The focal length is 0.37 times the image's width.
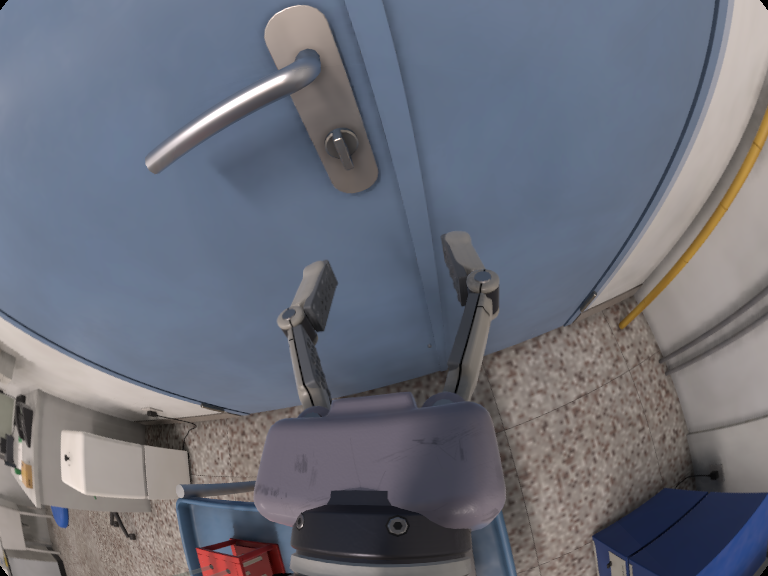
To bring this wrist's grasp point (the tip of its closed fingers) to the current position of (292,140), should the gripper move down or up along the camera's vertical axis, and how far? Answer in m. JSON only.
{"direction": "up", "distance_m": 0.127}

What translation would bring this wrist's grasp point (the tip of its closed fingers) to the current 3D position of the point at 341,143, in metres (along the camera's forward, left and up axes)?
(0.078, 0.035, 0.109)

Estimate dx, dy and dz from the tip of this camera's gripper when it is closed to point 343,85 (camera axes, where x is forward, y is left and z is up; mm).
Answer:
(58, 34, 155)

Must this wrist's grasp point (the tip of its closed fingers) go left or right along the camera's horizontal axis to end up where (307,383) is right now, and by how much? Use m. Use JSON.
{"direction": "left", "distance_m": 0.024}

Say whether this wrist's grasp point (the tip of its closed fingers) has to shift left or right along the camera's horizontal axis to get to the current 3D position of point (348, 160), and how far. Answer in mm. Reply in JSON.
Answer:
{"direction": "left", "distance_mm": 31}

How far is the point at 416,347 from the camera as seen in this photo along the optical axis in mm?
752

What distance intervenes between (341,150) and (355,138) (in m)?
0.023

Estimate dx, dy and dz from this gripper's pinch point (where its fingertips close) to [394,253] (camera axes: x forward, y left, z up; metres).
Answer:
(0.268, -0.014, 0.042)

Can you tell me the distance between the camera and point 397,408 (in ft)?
0.198

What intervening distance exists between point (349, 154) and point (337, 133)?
23mm

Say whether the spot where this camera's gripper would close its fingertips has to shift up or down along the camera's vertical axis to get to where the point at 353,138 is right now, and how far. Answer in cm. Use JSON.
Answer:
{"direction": "up", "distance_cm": 12.3}

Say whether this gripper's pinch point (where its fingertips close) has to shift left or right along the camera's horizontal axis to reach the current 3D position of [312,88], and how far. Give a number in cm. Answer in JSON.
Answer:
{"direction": "left", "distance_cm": 5.8}

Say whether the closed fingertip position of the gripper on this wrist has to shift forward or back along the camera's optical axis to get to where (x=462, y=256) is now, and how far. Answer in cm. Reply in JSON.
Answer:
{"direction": "back", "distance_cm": 2.0}

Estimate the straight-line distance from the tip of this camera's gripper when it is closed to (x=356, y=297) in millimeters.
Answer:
348

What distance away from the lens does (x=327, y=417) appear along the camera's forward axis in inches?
2.42

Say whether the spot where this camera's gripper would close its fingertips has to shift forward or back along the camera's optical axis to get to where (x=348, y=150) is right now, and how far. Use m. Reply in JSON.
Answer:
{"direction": "forward", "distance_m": 0.100}

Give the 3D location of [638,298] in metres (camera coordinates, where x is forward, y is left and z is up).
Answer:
(0.936, -1.158, -0.048)

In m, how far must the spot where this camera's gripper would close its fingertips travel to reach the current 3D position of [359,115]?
0.166

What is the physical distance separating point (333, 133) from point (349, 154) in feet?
0.078

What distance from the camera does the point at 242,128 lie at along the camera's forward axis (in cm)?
20.1
